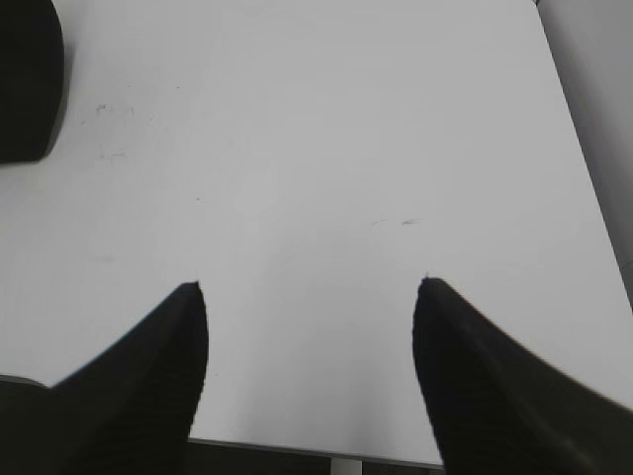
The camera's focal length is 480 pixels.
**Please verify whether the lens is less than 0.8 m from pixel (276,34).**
yes

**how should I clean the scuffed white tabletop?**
Wipe gently with a damp cloth

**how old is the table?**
I can't tell the table's age from a photo.

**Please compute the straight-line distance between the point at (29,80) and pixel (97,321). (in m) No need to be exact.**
0.18 m

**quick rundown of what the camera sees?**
A mostly bare white tabletop with a few faint dark marks on it. Part of a dark object shows at the top left corner, and two dark gripper fingers reach in from the bottom.

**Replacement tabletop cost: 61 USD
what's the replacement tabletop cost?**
61 USD

